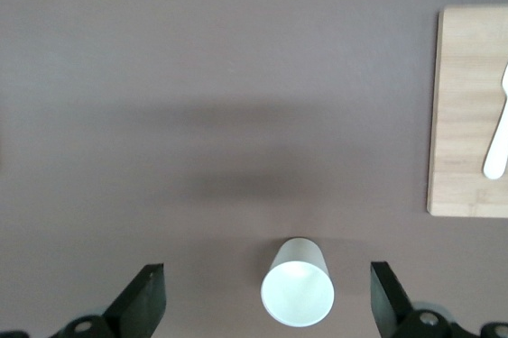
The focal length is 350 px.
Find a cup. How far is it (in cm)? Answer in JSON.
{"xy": [311, 296], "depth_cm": 39.2}
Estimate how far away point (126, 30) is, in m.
0.413
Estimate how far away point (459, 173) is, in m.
0.403
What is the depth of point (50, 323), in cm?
48.5
